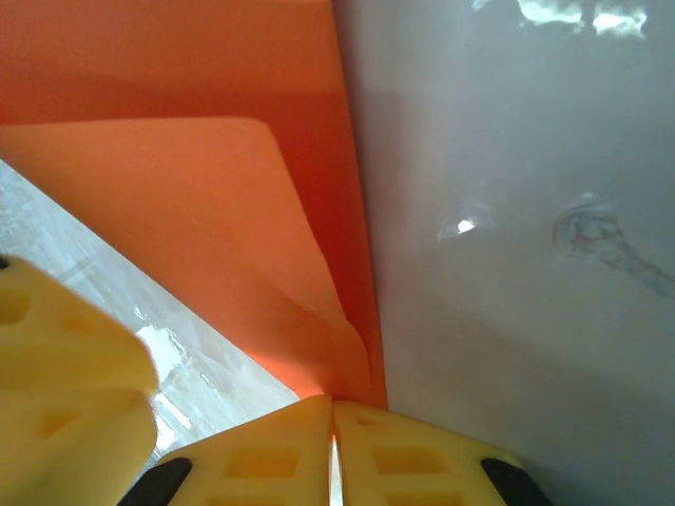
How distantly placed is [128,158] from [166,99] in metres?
0.020

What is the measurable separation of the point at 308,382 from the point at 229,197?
4.4cm

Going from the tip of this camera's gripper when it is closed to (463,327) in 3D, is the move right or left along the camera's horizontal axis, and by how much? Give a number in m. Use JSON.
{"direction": "right", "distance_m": 0.018}

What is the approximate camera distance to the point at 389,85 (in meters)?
0.053

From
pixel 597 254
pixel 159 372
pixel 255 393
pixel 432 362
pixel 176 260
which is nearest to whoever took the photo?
pixel 597 254

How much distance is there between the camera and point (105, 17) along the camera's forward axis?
0.226 ft

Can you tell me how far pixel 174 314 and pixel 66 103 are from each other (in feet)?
0.226

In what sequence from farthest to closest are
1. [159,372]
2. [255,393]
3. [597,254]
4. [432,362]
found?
[159,372] → [255,393] → [432,362] → [597,254]

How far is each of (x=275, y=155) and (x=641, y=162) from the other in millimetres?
46

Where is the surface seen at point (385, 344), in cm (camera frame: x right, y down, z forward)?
(0.8, 1.5, 7.3)

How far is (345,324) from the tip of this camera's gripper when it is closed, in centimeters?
3.0

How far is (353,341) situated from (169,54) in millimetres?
57

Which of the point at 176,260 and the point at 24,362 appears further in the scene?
the point at 176,260

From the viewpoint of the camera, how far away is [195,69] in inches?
2.51

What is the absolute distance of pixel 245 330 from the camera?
96 millimetres

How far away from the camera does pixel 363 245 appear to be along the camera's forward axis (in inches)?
2.55

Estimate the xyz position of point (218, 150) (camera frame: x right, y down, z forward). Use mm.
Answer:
(-20, -18, 69)

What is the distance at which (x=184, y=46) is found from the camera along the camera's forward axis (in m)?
0.063

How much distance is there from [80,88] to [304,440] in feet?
0.259

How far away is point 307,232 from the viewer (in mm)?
68

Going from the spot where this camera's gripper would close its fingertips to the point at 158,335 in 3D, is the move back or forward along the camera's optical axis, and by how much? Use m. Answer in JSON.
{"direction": "forward", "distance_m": 0.057}

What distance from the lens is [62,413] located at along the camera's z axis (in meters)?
0.066

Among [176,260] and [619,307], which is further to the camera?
[176,260]

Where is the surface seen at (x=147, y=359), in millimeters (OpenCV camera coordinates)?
(-39, 21, 84)

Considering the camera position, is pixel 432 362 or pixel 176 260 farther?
pixel 176 260

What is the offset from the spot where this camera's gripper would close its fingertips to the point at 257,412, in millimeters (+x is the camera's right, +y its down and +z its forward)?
(-24, 10, 27)

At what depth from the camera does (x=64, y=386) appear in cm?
7.2
